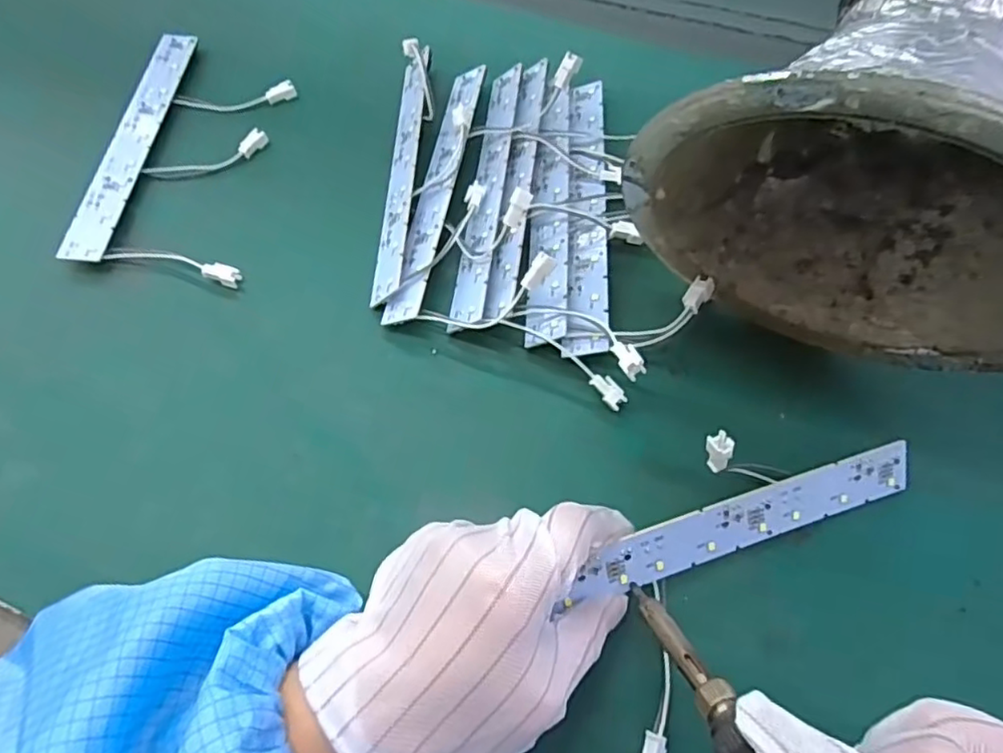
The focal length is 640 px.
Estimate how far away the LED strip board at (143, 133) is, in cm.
40.4
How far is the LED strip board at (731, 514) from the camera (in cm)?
27.0
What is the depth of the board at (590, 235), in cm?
35.9
